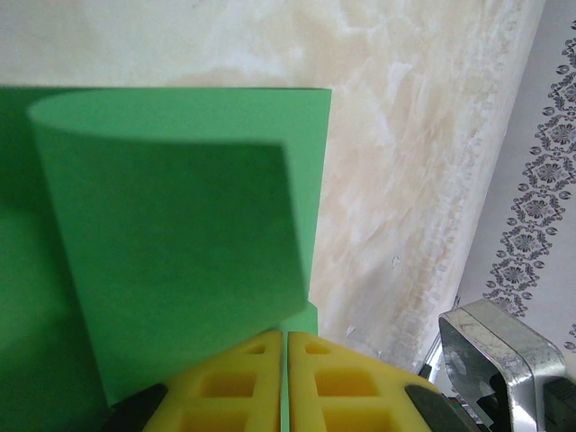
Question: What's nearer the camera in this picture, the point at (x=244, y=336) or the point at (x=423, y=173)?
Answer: the point at (x=244, y=336)

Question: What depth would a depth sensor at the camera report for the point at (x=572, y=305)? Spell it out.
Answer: five hundred sixty millimetres

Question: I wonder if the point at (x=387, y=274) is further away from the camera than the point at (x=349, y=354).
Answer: yes

